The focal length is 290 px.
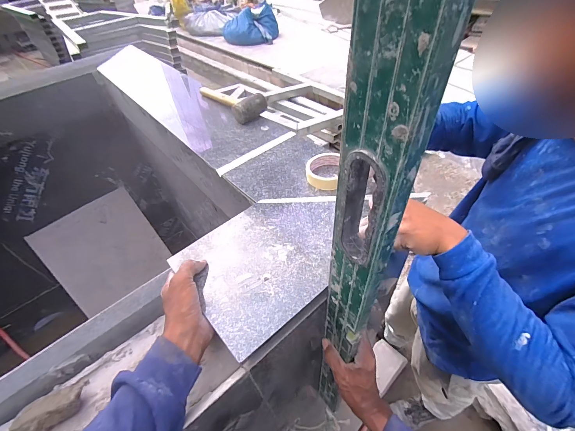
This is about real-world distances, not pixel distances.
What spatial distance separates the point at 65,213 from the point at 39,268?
0.309m

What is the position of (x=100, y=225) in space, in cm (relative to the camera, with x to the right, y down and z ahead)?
(-90.5, 4.8, 138.6)

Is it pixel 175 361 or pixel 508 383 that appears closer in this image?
pixel 175 361

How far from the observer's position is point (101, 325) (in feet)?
1.344

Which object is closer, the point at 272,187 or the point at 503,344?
the point at 503,344

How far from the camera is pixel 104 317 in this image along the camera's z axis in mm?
412

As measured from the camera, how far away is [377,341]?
1.374 metres

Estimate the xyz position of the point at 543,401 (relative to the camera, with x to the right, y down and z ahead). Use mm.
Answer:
(300, 218, 336)

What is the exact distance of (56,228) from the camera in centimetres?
129.8

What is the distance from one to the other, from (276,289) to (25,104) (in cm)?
126.1

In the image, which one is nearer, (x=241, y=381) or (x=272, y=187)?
(x=241, y=381)

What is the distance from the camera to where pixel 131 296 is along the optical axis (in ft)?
1.419

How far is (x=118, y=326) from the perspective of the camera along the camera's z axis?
42.8cm

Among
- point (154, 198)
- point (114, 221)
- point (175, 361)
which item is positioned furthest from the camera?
point (154, 198)

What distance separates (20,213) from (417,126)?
1.567 meters

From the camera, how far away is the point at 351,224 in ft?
0.917

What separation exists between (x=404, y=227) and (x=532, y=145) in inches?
10.64

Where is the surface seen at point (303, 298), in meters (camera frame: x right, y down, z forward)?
(0.021, 0.108, 0.374)

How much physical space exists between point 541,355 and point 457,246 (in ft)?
0.491

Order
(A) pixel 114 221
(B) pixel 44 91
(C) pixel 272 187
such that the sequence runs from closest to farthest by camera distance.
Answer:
(C) pixel 272 187, (B) pixel 44 91, (A) pixel 114 221

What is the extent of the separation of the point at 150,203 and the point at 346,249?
153.8 cm

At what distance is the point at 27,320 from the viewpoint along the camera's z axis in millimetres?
1407

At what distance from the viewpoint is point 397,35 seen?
0.151 meters
